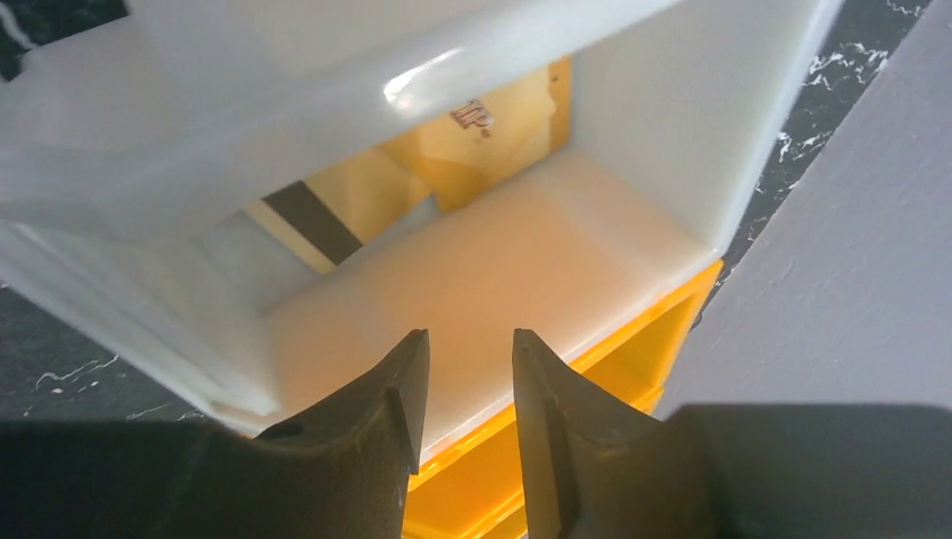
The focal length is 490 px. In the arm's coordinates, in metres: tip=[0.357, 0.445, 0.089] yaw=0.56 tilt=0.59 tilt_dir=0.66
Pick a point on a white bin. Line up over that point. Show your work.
White bin: at (629, 146)
Where the gripper would land: (384, 232)
Error right in the image ≈ 0.085 m
Error up in the image ≈ 0.025 m
Image right, in the arm's axes = (cos(yaw), sin(yaw)) = (cos(0.56), sin(0.56)) = (0.847, 0.531)
Image up, in the arm's axes = (-sin(yaw), cos(yaw)) = (-0.531, 0.847)
Move = error right × image right + error up × image up = 0.085 × (0.847, 0.531) + 0.025 × (-0.531, 0.847) = (0.059, 0.066) m
New position = tip + move = (0.357, 0.445) + (0.059, 0.066) = (0.416, 0.511) m
Length of the move = √(0.059² + 0.066²) = 0.089 m
Lined up before moving (within 0.02 m)? 0.089 ≥ 0.02, so no
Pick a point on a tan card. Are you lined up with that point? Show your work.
Tan card: at (500, 140)
Where the gripper would land: (384, 232)
Error right in the image ≈ 0.049 m
Error up in the image ≈ 0.024 m
Image right, in the arm's axes = (cos(yaw), sin(yaw)) = (cos(0.56), sin(0.56)) = (0.847, 0.531)
Image up, in the arm's axes = (-sin(yaw), cos(yaw)) = (-0.531, 0.847)
Move = error right × image right + error up × image up = 0.049 × (0.847, 0.531) + 0.024 × (-0.531, 0.847) = (0.029, 0.046) m
New position = tip + move = (0.357, 0.445) + (0.029, 0.046) = (0.386, 0.491) m
Length of the move = √(0.029² + 0.046²) = 0.054 m
Lined up (within 0.02 m)? 0.054 ≥ 0.02, so no
